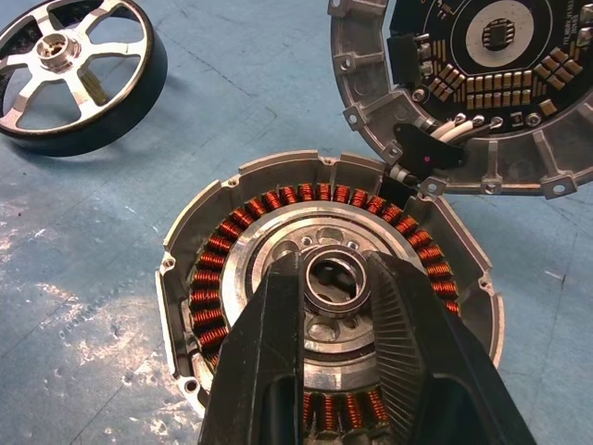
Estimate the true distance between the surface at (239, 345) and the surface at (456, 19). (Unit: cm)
10.1
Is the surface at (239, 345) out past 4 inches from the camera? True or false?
false
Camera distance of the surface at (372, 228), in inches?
4.7
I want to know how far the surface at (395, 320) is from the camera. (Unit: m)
0.076
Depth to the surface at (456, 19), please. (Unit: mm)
99
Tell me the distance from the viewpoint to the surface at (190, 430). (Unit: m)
0.107
